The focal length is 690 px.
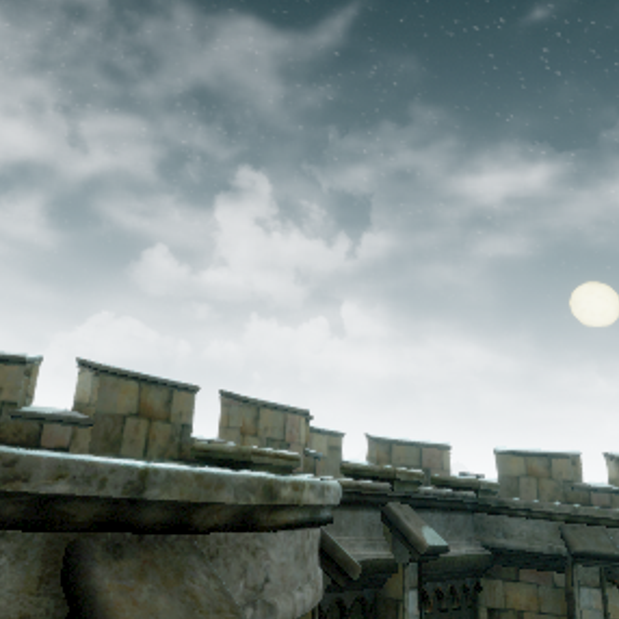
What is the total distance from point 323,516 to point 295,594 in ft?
2.17

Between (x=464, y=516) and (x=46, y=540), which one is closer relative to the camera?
(x=46, y=540)

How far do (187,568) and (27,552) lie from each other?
2.73 feet

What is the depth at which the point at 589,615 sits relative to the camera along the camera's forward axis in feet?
44.4

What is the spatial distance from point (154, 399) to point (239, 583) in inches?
331

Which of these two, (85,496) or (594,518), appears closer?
(85,496)

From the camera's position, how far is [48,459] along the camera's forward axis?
9.69ft

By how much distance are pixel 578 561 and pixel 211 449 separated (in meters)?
7.88

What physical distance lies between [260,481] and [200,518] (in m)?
0.48

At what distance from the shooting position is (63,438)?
10.7m

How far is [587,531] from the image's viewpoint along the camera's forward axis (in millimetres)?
13804

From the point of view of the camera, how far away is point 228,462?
8420 mm

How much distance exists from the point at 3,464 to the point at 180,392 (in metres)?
10.1

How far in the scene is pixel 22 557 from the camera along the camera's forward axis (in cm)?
301

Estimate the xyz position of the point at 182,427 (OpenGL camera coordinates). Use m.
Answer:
(-2.36, -2.02, -12.81)

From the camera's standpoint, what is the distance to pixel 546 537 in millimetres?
13756

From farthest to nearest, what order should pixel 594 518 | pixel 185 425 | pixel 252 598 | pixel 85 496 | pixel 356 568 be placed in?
pixel 594 518
pixel 185 425
pixel 356 568
pixel 252 598
pixel 85 496

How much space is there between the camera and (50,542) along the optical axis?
122 inches

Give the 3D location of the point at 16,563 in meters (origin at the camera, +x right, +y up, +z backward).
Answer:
(-1.23, -1.02, -2.98)

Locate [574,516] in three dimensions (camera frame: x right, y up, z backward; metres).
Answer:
(4.49, -3.44, -13.78)

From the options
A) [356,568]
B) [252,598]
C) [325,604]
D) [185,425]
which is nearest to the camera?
[252,598]

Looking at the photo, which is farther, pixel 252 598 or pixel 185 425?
pixel 185 425

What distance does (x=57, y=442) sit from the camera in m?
10.6
